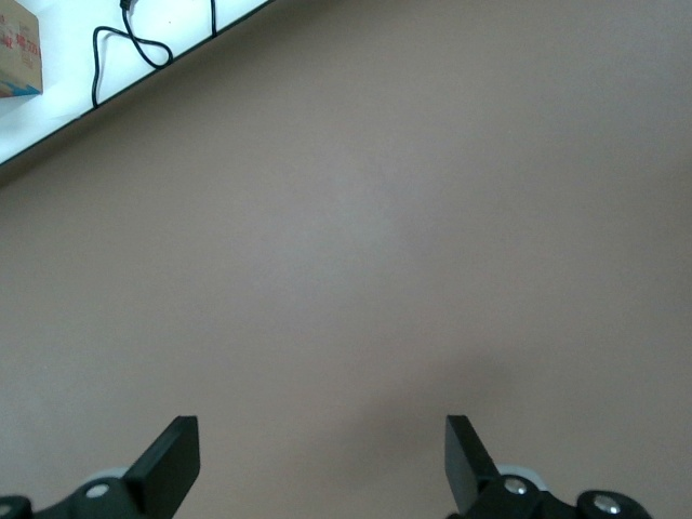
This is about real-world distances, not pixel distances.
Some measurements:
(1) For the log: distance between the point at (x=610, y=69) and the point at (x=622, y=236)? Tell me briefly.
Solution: Straight line: 10 inches.
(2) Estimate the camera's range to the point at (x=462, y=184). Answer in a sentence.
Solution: It's roughly 24 inches from the lens.
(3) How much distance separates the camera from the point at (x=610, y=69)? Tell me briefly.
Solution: Somewhere near 24 inches.
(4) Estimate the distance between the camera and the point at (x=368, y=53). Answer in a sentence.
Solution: Its depth is about 25 inches.
